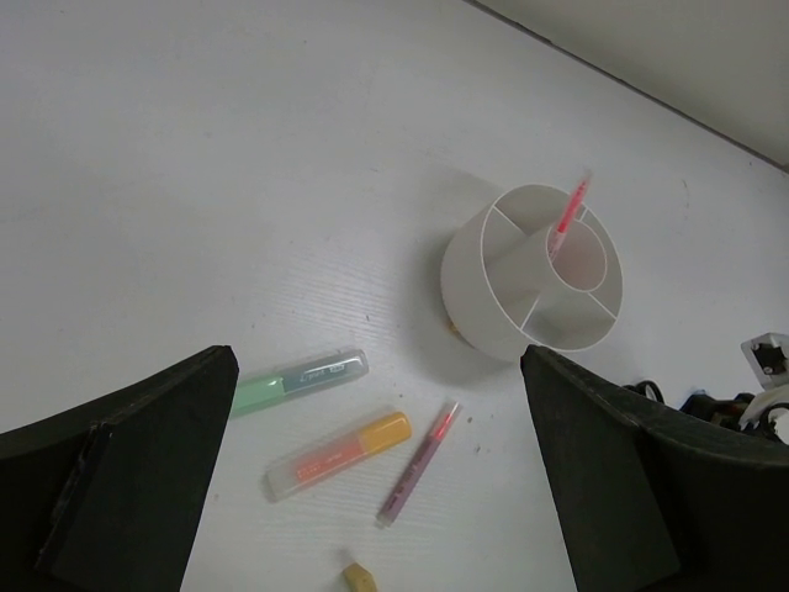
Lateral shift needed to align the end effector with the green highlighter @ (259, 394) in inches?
3.8 in to the left
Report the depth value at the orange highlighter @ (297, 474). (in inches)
14.1 in
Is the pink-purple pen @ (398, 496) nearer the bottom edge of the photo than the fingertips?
yep
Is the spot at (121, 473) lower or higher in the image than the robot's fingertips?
lower
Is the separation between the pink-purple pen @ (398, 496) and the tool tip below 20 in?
yep
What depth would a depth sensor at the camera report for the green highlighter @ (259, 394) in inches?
14.1 in
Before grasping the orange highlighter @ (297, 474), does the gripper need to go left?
yep
